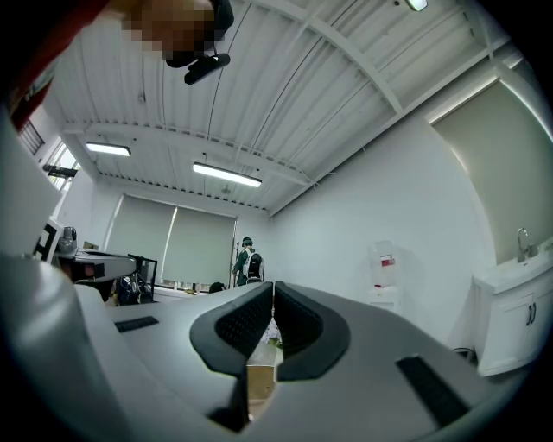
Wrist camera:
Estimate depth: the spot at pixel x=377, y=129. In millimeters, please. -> 1299 mm or so.
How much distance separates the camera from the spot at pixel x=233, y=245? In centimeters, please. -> The camera is 363.0 cm from the spot at pixel x=233, y=245.
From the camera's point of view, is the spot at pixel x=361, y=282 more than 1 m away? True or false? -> true
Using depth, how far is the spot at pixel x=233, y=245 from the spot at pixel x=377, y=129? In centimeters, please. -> That's roughly 404.0 cm.
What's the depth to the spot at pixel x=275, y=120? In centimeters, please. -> I'd say 156.3 cm.
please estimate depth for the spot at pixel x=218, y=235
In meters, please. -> Approximately 3.536 m.
